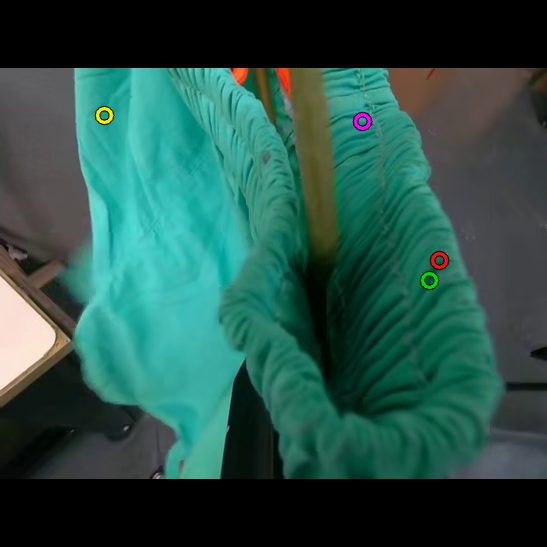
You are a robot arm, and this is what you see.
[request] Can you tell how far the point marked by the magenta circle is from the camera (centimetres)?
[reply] 8.5
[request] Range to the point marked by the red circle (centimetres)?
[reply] 6.6
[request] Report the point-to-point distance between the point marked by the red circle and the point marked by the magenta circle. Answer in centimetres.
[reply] 4.1
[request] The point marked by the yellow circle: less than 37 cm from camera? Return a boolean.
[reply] True
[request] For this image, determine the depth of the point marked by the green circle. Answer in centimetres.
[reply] 6.7
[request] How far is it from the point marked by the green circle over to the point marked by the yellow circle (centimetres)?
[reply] 16.7
